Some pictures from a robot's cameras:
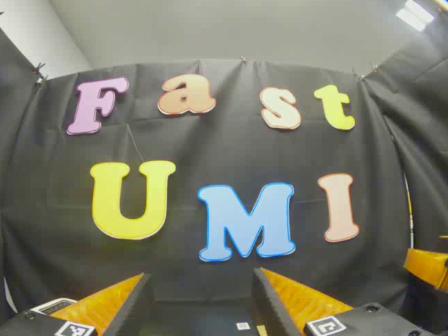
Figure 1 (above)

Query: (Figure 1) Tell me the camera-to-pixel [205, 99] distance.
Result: ~1025 mm
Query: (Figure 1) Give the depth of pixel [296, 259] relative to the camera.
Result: ~763 mm
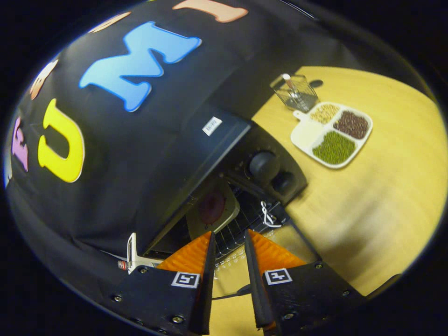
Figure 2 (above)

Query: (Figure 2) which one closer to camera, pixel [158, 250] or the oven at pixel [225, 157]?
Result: The oven at pixel [225, 157]
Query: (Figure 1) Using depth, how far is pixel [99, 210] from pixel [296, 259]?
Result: ~802 mm
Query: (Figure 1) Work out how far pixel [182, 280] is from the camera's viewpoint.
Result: ~702 mm
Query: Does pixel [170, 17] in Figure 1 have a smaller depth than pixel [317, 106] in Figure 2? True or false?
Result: False
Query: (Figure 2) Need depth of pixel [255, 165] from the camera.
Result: ~163 mm
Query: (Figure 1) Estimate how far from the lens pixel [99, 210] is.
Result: ~746 mm
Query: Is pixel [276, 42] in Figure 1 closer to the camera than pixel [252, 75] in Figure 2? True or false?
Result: False
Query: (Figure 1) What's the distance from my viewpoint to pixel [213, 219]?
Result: ~791 mm
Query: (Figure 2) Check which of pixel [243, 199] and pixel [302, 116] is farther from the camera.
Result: Pixel [302, 116]
